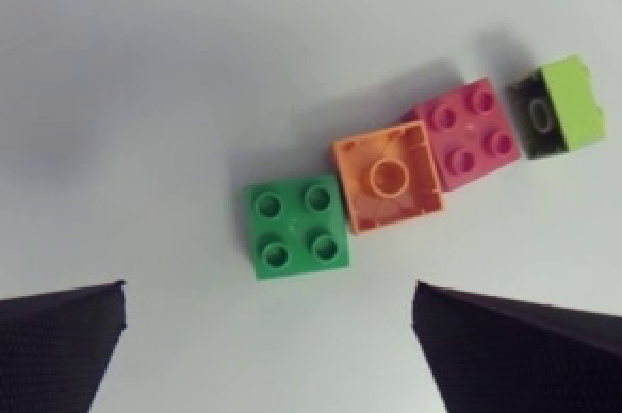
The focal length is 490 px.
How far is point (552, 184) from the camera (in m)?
0.17
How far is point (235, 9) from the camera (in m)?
0.18
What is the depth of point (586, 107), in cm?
14.5
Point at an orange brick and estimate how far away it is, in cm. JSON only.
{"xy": [386, 167], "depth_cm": 15.9}
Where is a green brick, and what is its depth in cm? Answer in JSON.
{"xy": [297, 220], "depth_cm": 15.7}
